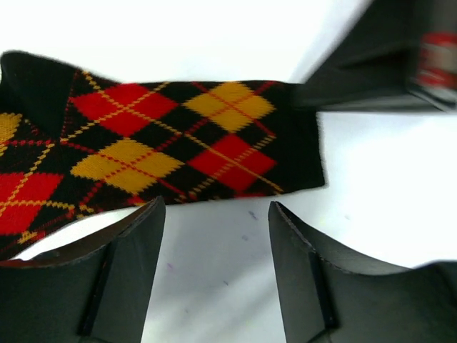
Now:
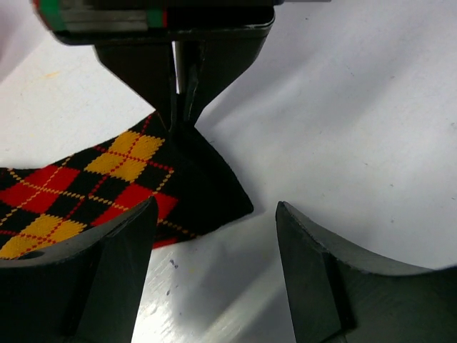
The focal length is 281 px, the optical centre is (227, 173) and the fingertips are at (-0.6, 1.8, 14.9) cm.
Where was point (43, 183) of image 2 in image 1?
[127, 102]
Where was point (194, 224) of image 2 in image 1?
[285, 183]
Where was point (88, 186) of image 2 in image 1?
[185, 123]
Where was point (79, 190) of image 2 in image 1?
[174, 124]
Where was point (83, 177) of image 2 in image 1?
[179, 112]
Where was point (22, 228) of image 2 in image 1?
[101, 147]
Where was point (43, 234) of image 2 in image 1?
[128, 160]
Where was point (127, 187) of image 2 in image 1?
[225, 136]
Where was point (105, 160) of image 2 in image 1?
[206, 102]
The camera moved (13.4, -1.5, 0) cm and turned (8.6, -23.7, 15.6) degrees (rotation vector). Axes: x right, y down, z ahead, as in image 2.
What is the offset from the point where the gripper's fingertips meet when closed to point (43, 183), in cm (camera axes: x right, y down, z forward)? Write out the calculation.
In image 1: (127, 102)
Lens distortion: small
With the camera's turn undone = (127, 102) rotated by (-8.6, 23.7, -15.6) degrees = (238, 160)
Parallax in x = 238 − 43 = 195 px
Pixels from centre = 238 − 227 = 11 px
Depth = (focal length × move right − pixels from centre × move ahead) / parallax = (281 × 13.4 − 11 × 0) / 195 = (3765.4 − 0) / 195 = 3765.4 / 195 = 19.3 cm
Right of the camera ≈ -12.9 cm
Down from the camera ≈ 0.7 cm
Offset = (right, down, depth) − fingertips = (-12.9, 0.7, 19.3) − (-0.6, 1.8, 14.9) = (-12.3, -1.1, 4.4) cm
Would closing now pinch that exact spot? no
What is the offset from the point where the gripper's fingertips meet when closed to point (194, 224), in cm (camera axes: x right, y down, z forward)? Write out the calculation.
In image 1: (285, 183)
Lens distortion: small
With the camera's turn undone = (285, 183) rotated by (-8.6, 23.7, -15.6) degrees = (434, 194)
Parallax in x = 434 − 194 = 240 px
Pixels from centre = 434 − 227 = 207 px
Depth = (focal length × move right − pixels from centre × move ahead) / parallax = (281 × 13.4 − 207 × 0) / 240 = (3765.4 − 0) / 240 = 3765.4 / 240 = 15.7 cm
Right of the camera = (x − centre x) × depth / focal length = (194 − 227) × 15.7 / 281 = -1.8 cm
Down from the camera = (y − centre y) × depth / focal length = (224 − 173) × 15.7 / 281 = 2.8 cm
Offset = (right, down, depth) − fingertips = (-1.8, 2.8, 15.7) − (-0.6, 1.8, 14.9) = (-1.2, 1.0, 0.8) cm
Would closing now pinch that exact spot? maybe
